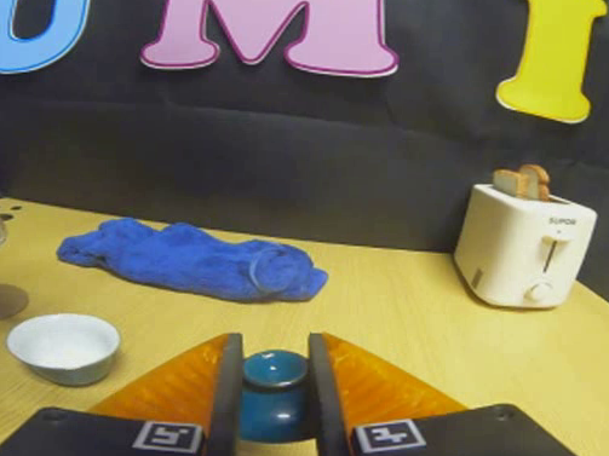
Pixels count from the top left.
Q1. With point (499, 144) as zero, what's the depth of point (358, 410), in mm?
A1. -485 millimetres

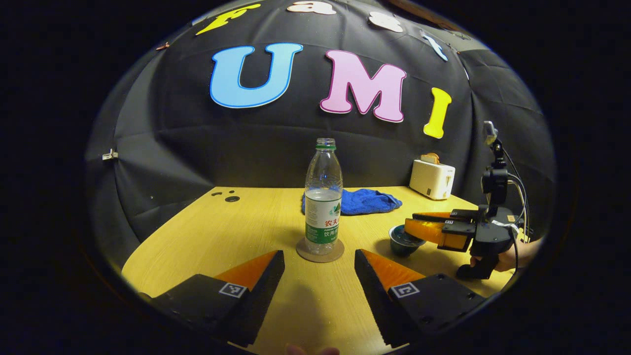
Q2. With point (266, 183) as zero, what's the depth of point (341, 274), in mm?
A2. -369 millimetres

